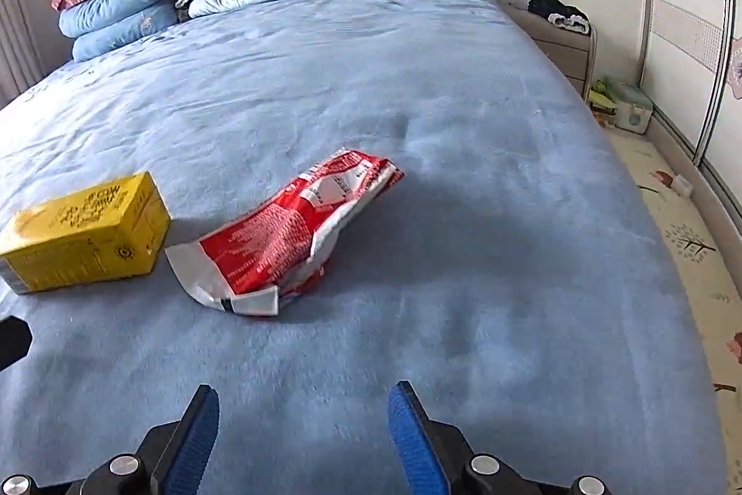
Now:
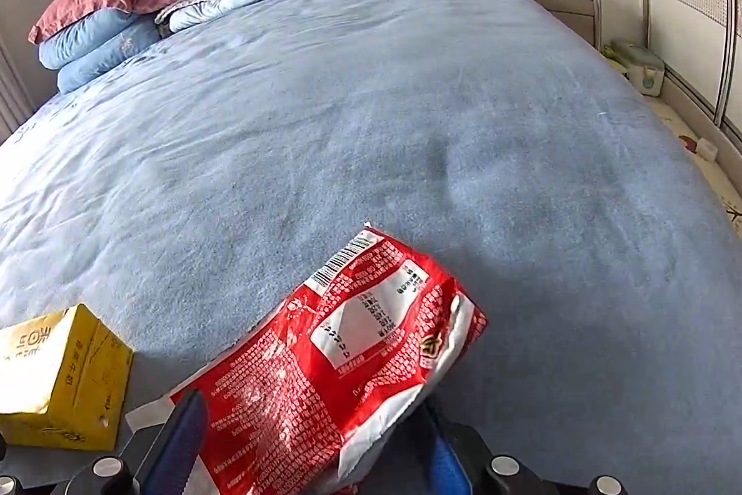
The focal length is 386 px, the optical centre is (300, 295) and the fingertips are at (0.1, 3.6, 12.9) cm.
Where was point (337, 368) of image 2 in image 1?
[314, 207]
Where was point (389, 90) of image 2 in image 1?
[375, 81]
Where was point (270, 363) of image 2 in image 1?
[271, 219]
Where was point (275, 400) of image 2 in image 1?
[273, 233]
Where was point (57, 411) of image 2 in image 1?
[124, 226]
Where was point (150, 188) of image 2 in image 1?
[181, 130]
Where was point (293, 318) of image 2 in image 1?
[289, 194]
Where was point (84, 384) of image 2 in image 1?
[142, 219]
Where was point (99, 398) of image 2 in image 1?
[148, 234]
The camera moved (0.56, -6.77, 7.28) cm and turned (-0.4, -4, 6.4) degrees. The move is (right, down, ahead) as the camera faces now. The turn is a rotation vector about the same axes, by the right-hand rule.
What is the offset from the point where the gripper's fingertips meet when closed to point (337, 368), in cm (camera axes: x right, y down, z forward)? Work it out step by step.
In image 1: (314, 207)
Lens distortion: small
Corrected for the turn = (314, 207) rotated by (0.4, 4, -6.4) degrees = (331, 201)
Parallax in y = 201 - 368 = -167 px
Pixels from centre = 201 - 295 = -94 px
Depth = (focal length * move down - pixels from centre * move ahead) / parallax = (386 * (-6.77) - (-94) * 7.28) / (-167) = (-2613.22 - (-684.32)) / (-167) = -1928.9 / (-167) = 11.6 cm
Right of the camera = (x - centre x) * depth / focal length = (337 - 300) * 11.6 / 386 = 1.1 cm
Down from the camera = (y - centre y) * depth / focal length = (368 - 295) * 11.6 / 386 = 2.2 cm
Offset = (right, down, depth) - fingertips = (1.1, 2.2, 11.6) - (0.1, 3.6, 12.9) = (1.0, -1.4, -1.3) cm
Between the fingers? maybe
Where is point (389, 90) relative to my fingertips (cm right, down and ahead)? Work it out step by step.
In image 1: (375, 81)
Lens distortion: too large to triangulate
Depth by eye ≈ 25.7 cm
Right of the camera ≈ 6.8 cm
Down from the camera ≈ -15.6 cm
Offset = (right, down, depth) - fingertips = (6.8, -15.6, 25.7) - (0.1, 3.6, 12.9) = (6.7, -19.2, 12.8) cm
Between the fingers? no
